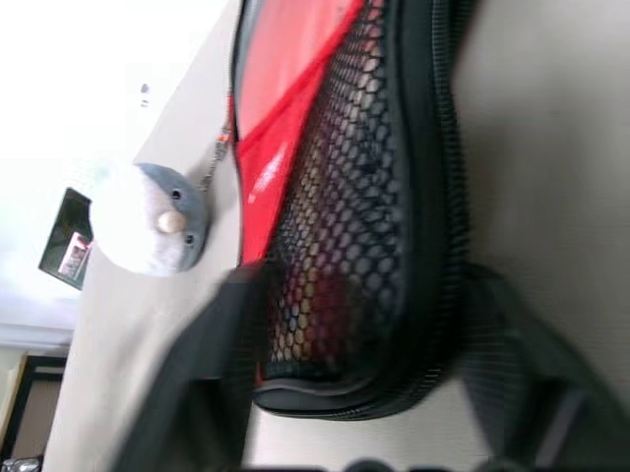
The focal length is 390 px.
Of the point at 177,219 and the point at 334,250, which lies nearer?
the point at 334,250

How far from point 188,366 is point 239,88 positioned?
0.600 feet

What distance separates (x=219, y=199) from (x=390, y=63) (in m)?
0.210

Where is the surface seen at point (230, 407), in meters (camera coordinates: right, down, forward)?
(-0.014, 0.030, 0.068)

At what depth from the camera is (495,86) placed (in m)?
0.112

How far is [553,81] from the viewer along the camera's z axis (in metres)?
0.100

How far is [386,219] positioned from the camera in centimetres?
8.5

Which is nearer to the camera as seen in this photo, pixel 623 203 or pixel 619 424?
pixel 619 424

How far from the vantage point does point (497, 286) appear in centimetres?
7.9

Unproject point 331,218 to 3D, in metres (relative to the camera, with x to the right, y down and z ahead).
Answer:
(0.006, -0.004, 0.104)

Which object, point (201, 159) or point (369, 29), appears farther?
point (201, 159)

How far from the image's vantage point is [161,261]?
0.843 feet

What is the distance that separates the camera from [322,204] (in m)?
0.110

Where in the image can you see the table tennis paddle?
(330,295)

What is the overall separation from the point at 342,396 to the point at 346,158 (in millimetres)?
59

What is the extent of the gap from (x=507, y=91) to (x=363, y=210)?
0.058 meters

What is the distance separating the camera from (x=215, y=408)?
6.6cm

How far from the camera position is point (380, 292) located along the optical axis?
3.19 inches
